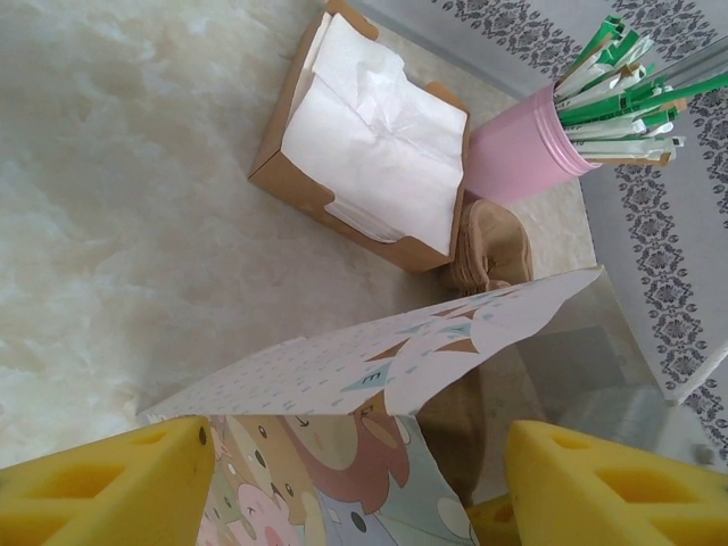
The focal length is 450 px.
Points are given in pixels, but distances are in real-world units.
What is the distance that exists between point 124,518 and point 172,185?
330 mm

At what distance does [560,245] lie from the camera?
2.323ft

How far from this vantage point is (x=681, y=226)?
0.738 meters

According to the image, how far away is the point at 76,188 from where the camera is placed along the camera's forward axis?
0.310m

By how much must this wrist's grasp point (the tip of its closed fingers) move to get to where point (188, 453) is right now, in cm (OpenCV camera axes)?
(-3.2, -0.2, -1.2)

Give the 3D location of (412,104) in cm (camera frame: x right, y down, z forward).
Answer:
(6.2, -19.1, 49.4)

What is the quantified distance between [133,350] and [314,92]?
0.261m

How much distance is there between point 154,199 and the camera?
0.340 m

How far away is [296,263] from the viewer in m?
0.404

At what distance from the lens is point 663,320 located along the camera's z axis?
746mm

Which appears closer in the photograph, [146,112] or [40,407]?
[40,407]

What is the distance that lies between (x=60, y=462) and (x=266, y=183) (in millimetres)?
340

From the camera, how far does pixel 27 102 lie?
304mm

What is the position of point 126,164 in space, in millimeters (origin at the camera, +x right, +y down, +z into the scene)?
(-173, -85, 334)

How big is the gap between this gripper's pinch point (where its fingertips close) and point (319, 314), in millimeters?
313

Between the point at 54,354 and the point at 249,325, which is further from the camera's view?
the point at 249,325

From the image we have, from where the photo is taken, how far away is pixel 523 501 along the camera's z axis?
0.279 feet

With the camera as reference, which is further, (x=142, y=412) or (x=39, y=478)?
(x=142, y=412)

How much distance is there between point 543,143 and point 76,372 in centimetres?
45.8

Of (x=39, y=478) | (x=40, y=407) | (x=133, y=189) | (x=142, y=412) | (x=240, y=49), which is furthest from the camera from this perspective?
(x=240, y=49)

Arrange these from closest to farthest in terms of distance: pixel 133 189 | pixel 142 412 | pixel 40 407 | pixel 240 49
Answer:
pixel 40 407 < pixel 142 412 < pixel 133 189 < pixel 240 49

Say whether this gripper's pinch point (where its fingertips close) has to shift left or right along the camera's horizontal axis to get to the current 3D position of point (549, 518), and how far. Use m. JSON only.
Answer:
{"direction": "right", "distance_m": 0.032}

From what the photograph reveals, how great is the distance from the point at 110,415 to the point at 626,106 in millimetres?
470

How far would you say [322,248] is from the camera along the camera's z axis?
0.425 m

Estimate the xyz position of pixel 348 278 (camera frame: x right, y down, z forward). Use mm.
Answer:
(-7, 1, 436)

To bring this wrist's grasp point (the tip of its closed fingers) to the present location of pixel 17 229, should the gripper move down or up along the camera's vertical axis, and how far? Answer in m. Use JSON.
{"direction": "up", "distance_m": 0.065}

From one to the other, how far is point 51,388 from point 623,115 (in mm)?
501
